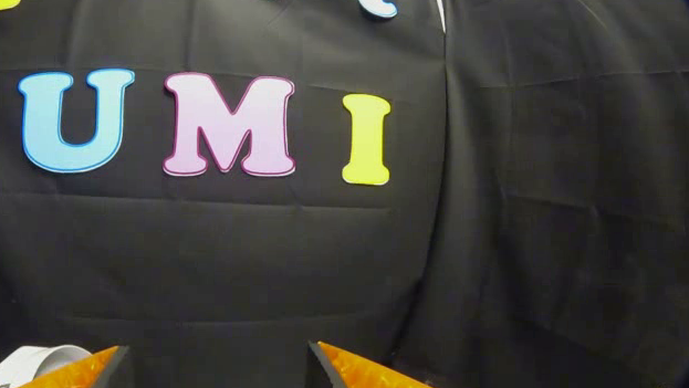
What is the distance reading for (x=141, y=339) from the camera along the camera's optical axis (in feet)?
2.630

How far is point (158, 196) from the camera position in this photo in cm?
82.3

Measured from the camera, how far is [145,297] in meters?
0.803

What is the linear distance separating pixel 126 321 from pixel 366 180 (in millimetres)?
832

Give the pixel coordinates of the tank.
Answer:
(27, 365)

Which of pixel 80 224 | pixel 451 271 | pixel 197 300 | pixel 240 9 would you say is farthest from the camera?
pixel 451 271

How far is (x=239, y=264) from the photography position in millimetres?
916

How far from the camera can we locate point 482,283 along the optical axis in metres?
1.066

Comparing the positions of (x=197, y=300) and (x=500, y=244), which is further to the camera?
(x=500, y=244)

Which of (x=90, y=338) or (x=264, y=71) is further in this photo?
(x=264, y=71)

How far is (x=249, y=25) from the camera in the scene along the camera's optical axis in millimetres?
988

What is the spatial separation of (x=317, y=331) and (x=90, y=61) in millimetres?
1147

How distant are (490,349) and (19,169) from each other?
1.498 m

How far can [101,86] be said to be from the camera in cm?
77.5

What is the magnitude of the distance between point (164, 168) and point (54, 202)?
31.4 cm

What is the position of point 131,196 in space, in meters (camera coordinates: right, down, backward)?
(-0.527, 0.004, -0.791)

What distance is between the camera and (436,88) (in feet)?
4.123

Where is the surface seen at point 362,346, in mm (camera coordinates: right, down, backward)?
(94, 585, -1143)
